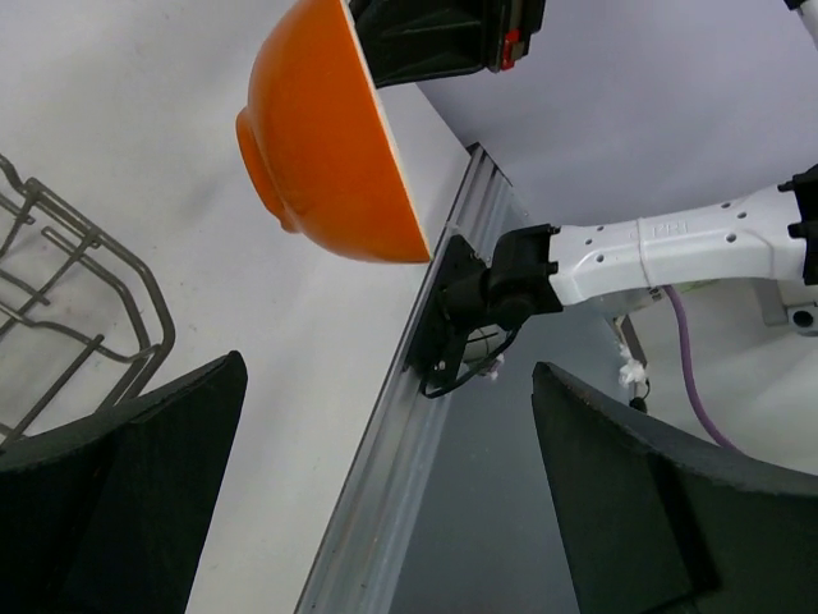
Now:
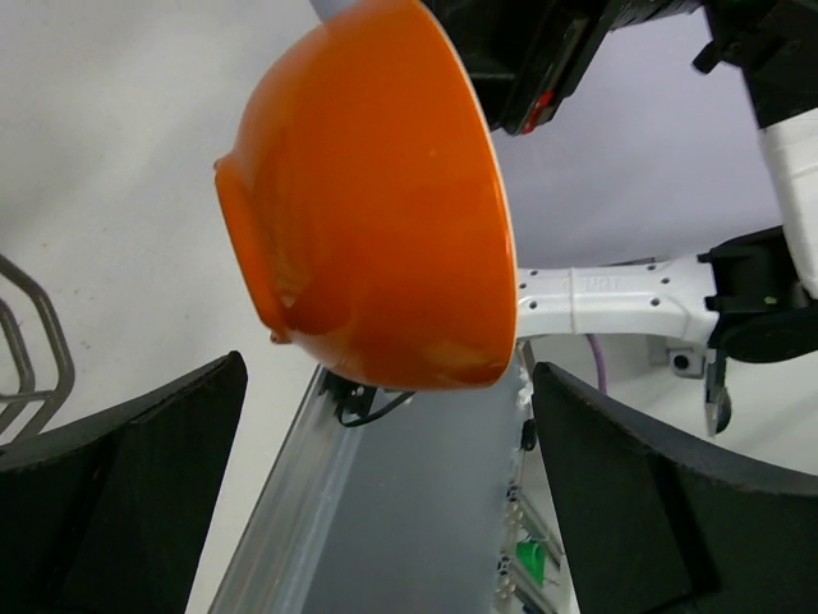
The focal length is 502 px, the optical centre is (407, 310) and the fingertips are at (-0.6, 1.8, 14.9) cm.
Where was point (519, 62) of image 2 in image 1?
[480, 9]
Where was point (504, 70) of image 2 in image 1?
[471, 19]
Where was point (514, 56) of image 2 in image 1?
[476, 6]
